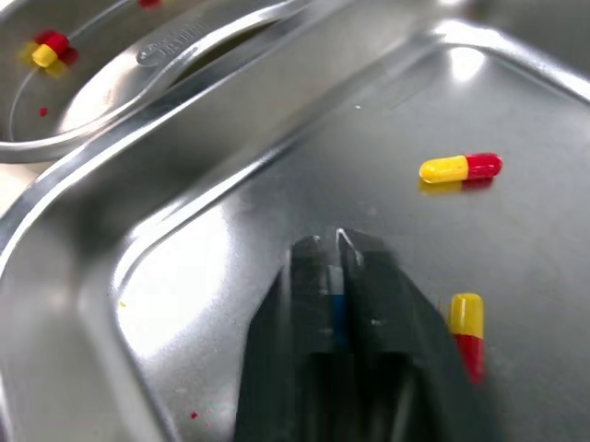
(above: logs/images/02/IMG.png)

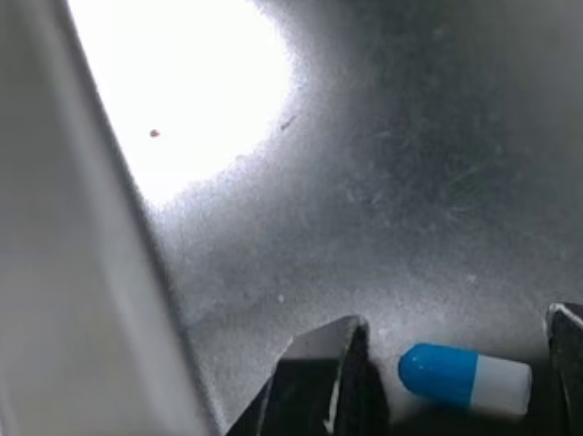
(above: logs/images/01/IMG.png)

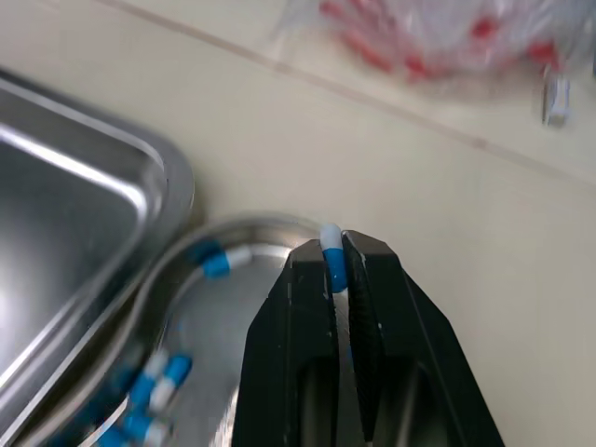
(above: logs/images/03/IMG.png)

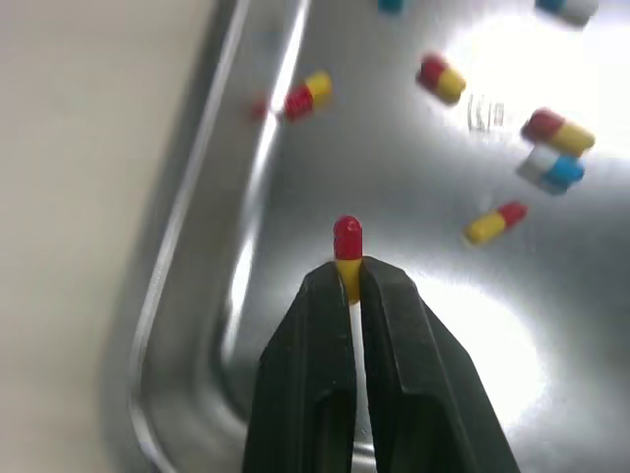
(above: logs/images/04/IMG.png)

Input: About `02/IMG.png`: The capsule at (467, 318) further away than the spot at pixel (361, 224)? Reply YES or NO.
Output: NO
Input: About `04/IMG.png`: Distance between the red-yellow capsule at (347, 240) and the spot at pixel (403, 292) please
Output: 0.021 m
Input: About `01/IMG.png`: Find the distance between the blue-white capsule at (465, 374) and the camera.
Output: 0.097 m
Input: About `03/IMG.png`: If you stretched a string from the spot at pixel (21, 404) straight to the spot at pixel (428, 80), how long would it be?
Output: 0.286 m
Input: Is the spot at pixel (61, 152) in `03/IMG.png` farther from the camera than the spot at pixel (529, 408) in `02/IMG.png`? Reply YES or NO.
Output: YES
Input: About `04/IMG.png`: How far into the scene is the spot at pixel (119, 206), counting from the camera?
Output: 0.137 m
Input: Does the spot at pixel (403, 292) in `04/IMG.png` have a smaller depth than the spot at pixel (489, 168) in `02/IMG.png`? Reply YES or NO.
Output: YES
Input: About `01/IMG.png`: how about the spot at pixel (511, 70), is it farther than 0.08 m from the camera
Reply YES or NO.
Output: YES
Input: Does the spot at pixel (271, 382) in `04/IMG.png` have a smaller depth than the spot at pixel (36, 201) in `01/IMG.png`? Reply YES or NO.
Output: YES
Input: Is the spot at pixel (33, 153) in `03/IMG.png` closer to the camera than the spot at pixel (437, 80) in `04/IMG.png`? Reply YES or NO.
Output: NO
